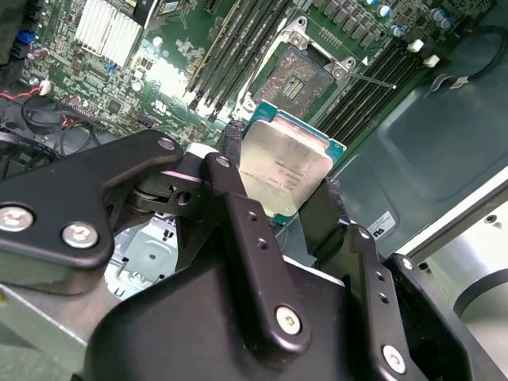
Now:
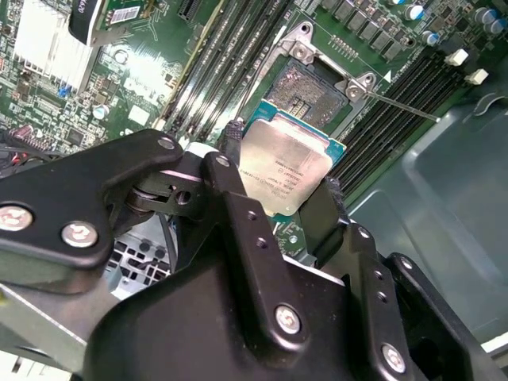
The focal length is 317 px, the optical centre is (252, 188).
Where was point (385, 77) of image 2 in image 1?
[363, 61]
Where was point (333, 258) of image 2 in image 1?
on the gripper
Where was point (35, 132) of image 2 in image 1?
[82, 102]
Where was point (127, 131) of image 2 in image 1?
[157, 102]
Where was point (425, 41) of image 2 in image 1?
[392, 33]
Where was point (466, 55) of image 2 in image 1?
[422, 44]
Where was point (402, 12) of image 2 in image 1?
[374, 10]
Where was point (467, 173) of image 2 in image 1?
[422, 133]
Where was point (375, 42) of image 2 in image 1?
[354, 33]
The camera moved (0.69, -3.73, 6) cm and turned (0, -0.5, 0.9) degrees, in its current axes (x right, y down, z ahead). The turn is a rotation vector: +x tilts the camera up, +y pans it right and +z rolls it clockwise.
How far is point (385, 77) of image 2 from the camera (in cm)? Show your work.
Match in image 1: (363, 61)
Lens distortion: small
Without the rotation = (363, 61) rotated by (0, 0.5, -0.9) degrees = (364, 59)
Parallax in x = 364 - 385 = -21 px
Pixels from centre = 364 - 252 = 112 px
Depth = (focal length * move right - pixels from centre * move ahead) / parallax = (317 * 0.69 - 112 * 6) / (-21) = (218.73 - 672) / (-21) = -453.27 / (-21) = 21.6 cm
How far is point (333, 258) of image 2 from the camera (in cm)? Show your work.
Match in image 1: it moves with the camera, so can't triangulate
Estimated depth ≈ 11.7 cm
